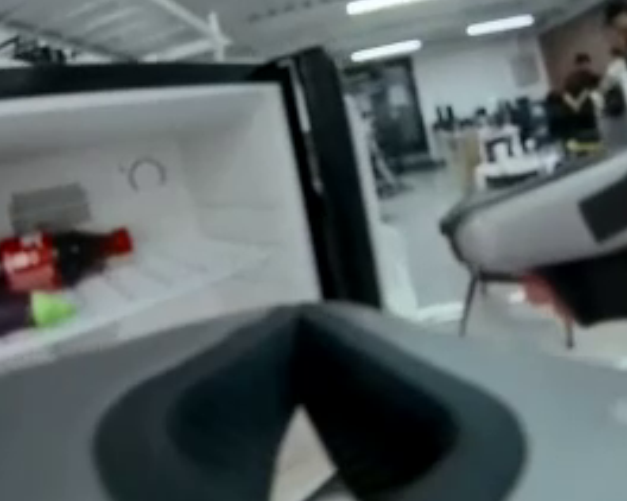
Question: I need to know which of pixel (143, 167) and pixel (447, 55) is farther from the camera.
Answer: Pixel (447, 55).

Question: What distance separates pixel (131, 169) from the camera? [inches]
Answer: It's roughly 15.9 inches from the lens.

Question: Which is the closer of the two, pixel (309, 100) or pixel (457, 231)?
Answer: pixel (457, 231)

